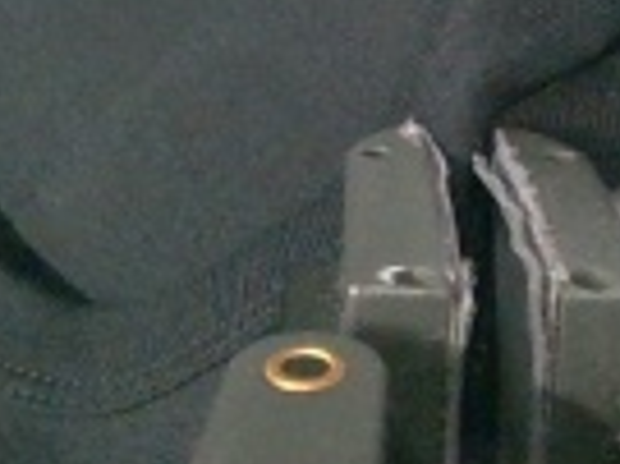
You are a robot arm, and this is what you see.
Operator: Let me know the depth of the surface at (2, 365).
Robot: around 0.134 m
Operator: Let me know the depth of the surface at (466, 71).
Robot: around 0.105 m
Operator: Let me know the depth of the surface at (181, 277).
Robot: around 0.130 m
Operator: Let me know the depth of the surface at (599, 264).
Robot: around 0.078 m
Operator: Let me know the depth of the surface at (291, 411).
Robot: around 0.068 m
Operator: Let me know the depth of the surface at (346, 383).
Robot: around 0.070 m
